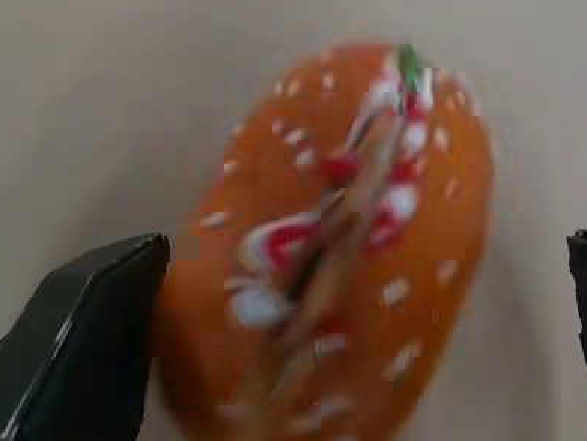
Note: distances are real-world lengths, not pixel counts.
[request] If I drew a straight line from the point at (315, 361) to the point at (447, 289), how long would it be? A rough figure will do.
[reply] ~0.02 metres
[request] The point at (321, 131) and the point at (20, 349): which is further from the camera?
[reply] the point at (321, 131)
[request] what depth is the point at (386, 190) at
A rough figure will do.
[reply] ~0.08 metres
[request] is the point at (443, 89) closer than 0.24 metres to the camera
Write 1 for yes and 0 for no.
[reply] 1
[request] Please report the distance between the lens and the point at (315, 361). A rough figure will do.
[reply] ~0.08 metres
[request] What distance separates the point at (127, 339) from the camera? A rough figure will do.
[reply] ~0.08 metres
[request] Checking: how far is the point at (447, 289) from my camera right now? A rough figure will do.
[reply] ~0.09 metres
